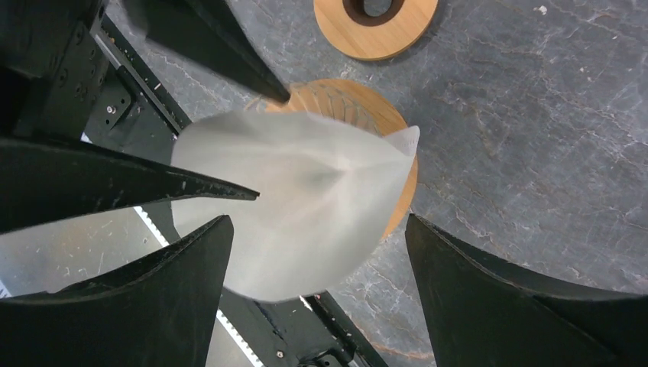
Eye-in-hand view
- Next, the distance between the point at <392, 148> and the point at <470, 30>. Report lengths in centimeters.
- Close to 25 centimetres.
- Next, the distance between the point at <218, 189> and the point at <458, 144>. Report lengths in centimeters.
- Close to 27 centimetres.
- Next, the distance between the point at <440, 46> and the point at <30, 288>. Report lengths in centimeters.
- Close to 73 centimetres.
